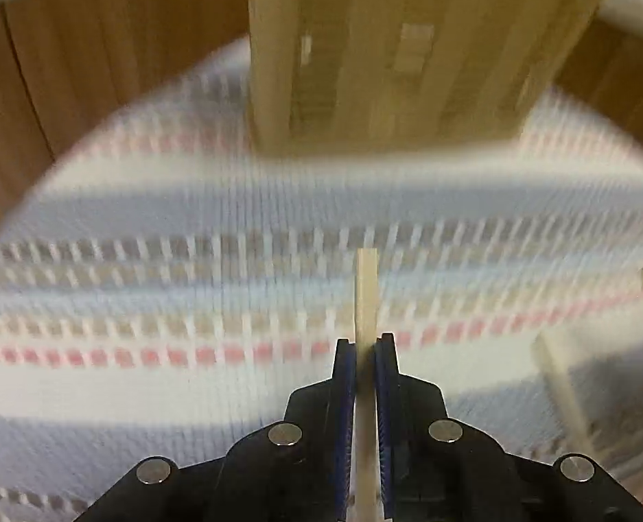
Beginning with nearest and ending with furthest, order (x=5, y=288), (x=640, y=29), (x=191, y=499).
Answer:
(x=191, y=499), (x=5, y=288), (x=640, y=29)

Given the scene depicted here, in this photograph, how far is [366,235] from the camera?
21.8cm

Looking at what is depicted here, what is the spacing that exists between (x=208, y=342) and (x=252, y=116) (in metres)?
0.130

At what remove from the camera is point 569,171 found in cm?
26.2

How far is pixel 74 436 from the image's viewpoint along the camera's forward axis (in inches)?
6.07

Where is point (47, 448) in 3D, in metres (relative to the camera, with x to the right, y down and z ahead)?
(-0.127, 0.085, 0.148)

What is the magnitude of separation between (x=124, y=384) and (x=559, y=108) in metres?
0.365

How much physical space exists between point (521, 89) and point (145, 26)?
31.3cm

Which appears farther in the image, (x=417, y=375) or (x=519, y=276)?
(x=519, y=276)

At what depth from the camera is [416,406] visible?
0.299 ft

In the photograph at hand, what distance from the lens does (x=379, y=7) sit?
0.509ft

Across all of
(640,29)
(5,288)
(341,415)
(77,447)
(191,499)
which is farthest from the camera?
(640,29)

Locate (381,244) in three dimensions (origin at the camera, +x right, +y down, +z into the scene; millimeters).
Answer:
(31, -9, 217)

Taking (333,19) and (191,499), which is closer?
(191,499)

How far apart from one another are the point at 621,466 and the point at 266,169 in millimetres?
260

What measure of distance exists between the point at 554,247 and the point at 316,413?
20.0 centimetres

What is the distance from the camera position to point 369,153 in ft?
0.794

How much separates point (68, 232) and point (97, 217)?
1.9cm

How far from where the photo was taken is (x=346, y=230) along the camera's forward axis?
219 mm

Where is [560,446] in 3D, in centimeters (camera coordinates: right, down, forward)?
(11.5, 9.4, 17.0)

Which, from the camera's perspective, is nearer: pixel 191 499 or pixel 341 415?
pixel 191 499

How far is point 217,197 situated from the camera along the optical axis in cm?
22.1

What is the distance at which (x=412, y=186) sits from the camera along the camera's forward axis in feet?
0.780
